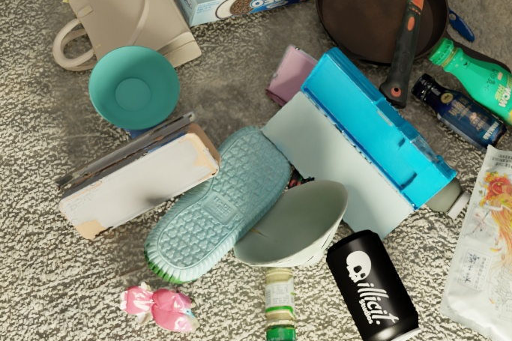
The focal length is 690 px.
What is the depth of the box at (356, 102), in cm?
103.3
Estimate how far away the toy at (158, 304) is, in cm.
88.8
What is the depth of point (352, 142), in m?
0.95
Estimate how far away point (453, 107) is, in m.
1.05
